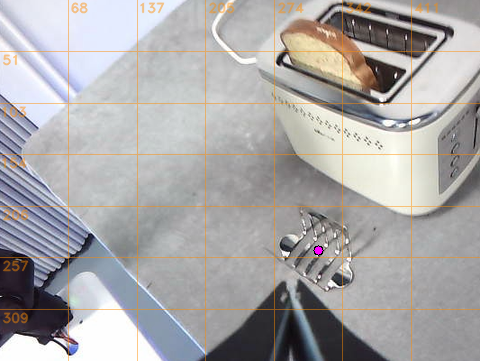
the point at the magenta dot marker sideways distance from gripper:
3.5 cm right
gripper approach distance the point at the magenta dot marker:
37.3 cm
